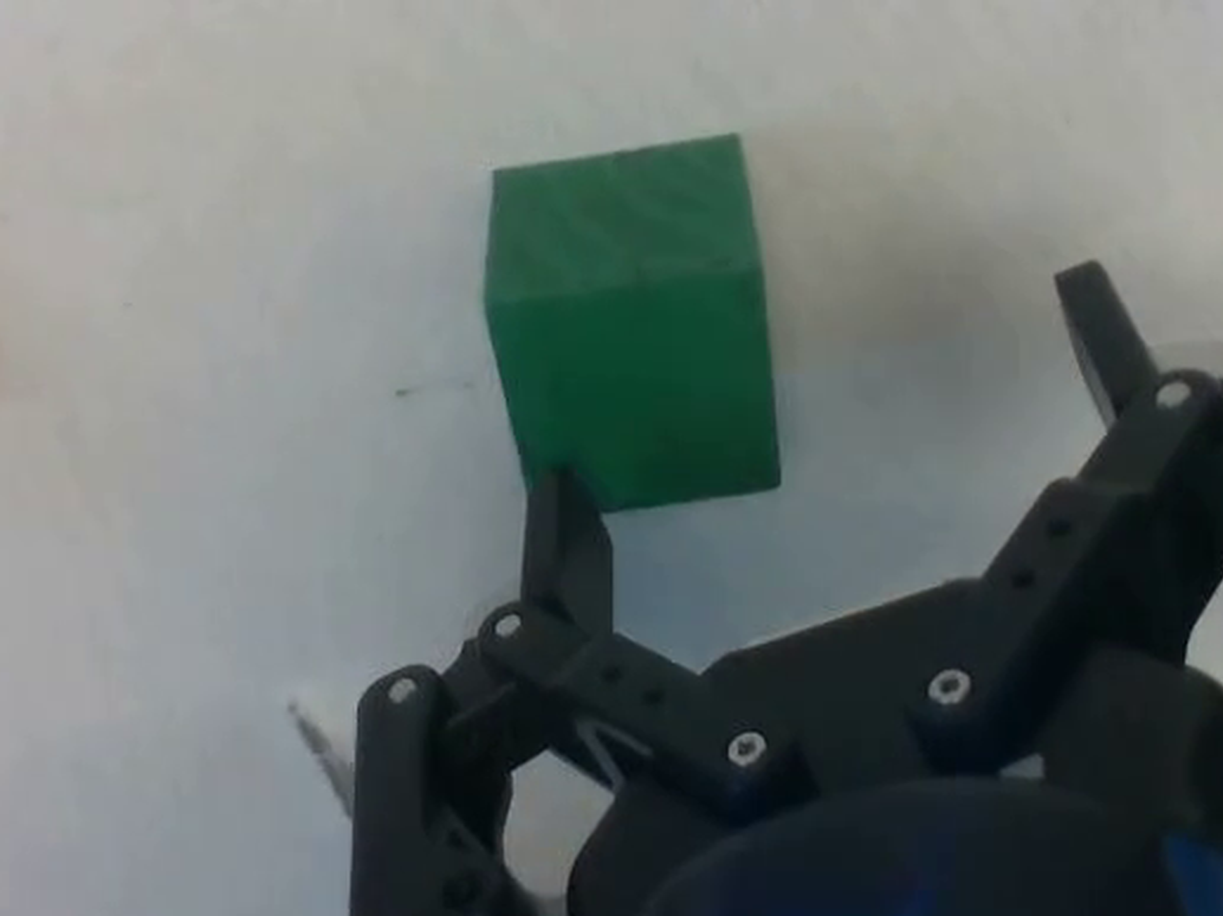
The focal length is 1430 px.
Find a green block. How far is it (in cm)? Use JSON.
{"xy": [623, 278], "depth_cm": 24.4}
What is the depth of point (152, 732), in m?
0.381
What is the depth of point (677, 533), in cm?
34.2
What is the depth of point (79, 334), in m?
0.301
